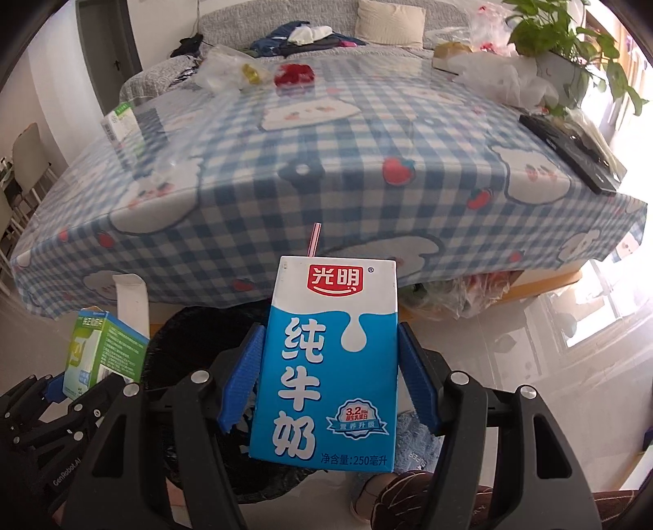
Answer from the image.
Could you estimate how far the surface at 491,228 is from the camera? 20.9 cm
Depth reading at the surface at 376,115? 20.7 cm
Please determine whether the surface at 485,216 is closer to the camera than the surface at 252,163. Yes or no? no
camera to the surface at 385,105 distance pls 22.6 cm
